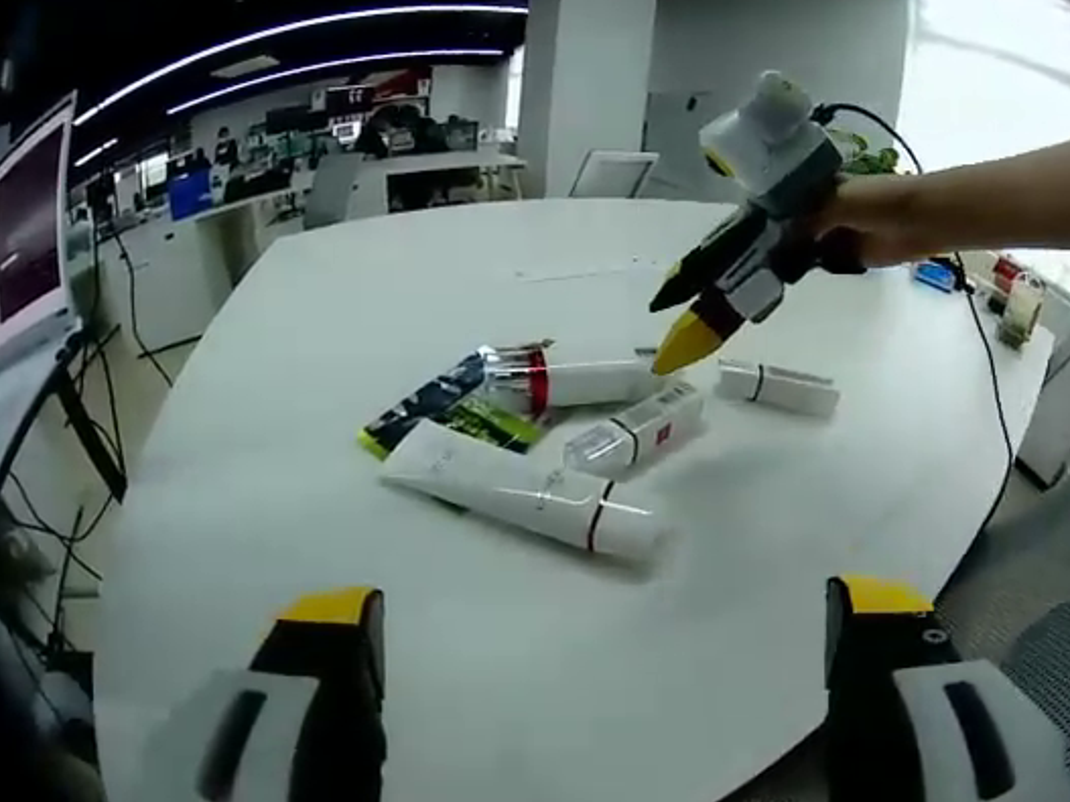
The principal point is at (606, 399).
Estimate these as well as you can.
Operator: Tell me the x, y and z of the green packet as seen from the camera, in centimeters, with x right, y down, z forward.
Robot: (-12.3, 0.9, 33.8)
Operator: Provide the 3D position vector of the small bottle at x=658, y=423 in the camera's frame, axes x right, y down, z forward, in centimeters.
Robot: (4.1, 2.4, 30.6)
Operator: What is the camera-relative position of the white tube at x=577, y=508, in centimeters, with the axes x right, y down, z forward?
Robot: (-1.4, 6.6, 23.4)
